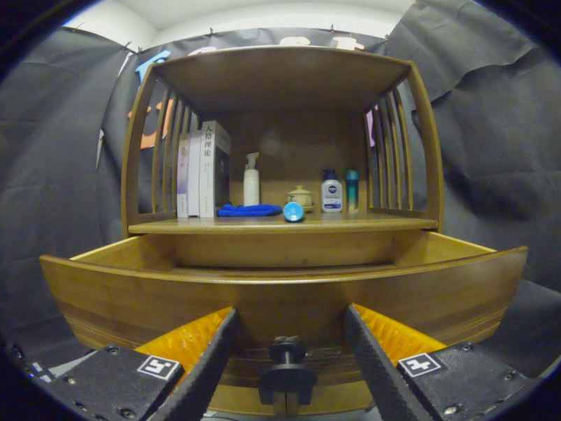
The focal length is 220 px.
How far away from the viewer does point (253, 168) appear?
0.640 metres

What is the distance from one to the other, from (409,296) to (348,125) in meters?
0.677

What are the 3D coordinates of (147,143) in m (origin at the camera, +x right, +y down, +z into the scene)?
(-0.665, -0.392, 0.926)

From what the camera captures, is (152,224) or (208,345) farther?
(152,224)

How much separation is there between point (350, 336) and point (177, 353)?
103mm

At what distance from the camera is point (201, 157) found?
505 mm

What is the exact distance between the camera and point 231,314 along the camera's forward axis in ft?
0.416

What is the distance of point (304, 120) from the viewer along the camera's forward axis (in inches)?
26.28

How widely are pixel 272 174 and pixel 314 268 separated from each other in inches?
13.95

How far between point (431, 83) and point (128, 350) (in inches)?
49.67

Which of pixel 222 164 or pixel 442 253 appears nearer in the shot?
pixel 442 253

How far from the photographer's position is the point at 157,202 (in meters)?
0.424

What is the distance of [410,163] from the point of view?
0.402 meters

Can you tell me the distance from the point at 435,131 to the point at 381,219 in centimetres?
21.8

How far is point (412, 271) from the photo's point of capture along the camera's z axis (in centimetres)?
13.7

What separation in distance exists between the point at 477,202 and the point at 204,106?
1018mm

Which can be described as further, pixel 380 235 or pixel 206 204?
pixel 206 204

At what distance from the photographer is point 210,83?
17.34 inches

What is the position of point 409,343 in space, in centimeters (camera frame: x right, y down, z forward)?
(6.3, 7.4, 7.7)

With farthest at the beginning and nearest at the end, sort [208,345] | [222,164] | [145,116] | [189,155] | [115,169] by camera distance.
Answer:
[115,169]
[222,164]
[189,155]
[145,116]
[208,345]

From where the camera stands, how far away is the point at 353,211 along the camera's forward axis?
2.142 ft

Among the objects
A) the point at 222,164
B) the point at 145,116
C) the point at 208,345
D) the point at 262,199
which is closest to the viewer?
the point at 208,345

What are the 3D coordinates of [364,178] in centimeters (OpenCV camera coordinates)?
(26.4, -12.0, 66.8)
